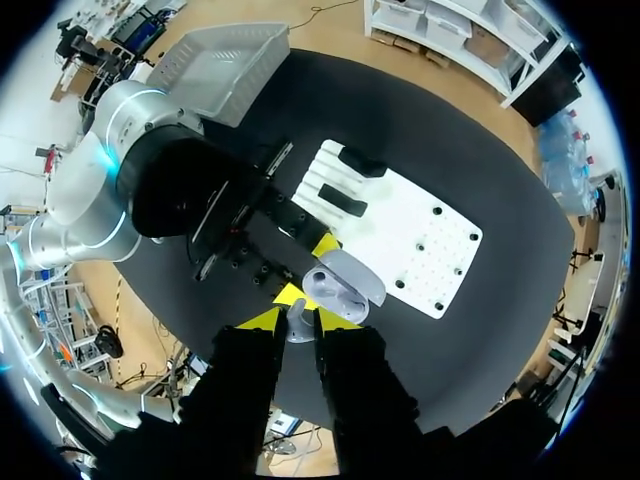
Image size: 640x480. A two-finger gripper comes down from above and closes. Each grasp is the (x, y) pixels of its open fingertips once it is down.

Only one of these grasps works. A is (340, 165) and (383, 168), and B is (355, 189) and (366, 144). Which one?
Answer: B

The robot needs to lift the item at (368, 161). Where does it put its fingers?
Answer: [[353, 180], [368, 153]]

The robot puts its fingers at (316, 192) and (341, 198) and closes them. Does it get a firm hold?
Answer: No

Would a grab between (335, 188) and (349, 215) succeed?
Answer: No

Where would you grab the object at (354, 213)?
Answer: [[335, 215], [349, 189]]

